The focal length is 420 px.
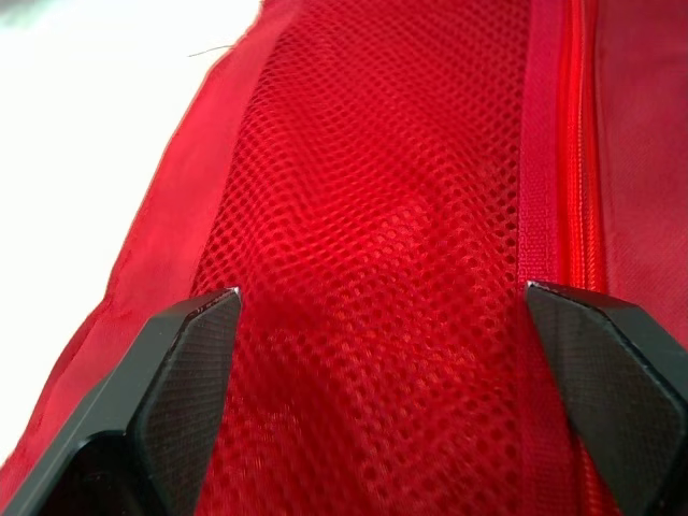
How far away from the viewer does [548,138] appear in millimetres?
111

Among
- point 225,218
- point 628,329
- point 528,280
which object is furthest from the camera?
point 225,218

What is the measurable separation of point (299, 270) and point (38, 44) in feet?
0.83

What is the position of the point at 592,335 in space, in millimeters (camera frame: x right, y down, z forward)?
(43, 13, 74)

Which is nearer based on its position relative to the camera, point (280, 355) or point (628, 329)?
point (628, 329)

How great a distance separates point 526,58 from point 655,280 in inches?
2.84

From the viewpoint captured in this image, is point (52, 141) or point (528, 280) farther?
point (52, 141)

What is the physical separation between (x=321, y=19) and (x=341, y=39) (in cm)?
1.7

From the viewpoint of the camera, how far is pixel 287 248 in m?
0.12

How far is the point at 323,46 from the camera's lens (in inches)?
5.87

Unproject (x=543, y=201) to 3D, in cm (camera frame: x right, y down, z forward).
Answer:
(4.8, -1.5, 10.5)

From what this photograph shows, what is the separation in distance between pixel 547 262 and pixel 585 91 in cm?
5.3

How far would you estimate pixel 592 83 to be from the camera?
0.12 m

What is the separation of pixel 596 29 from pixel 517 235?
7.7cm

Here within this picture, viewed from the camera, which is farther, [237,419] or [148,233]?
[148,233]

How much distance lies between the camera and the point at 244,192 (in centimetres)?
12.6

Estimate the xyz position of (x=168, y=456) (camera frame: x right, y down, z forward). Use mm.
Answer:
(-27, 29, 64)

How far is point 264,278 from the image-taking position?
11.1 centimetres

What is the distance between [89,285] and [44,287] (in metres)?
0.02

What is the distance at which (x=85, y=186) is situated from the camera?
16.6 centimetres

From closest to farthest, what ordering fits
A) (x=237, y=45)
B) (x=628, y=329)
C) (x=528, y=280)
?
(x=628, y=329), (x=528, y=280), (x=237, y=45)

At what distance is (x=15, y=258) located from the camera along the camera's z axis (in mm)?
156

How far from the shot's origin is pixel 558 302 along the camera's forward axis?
0.275 feet
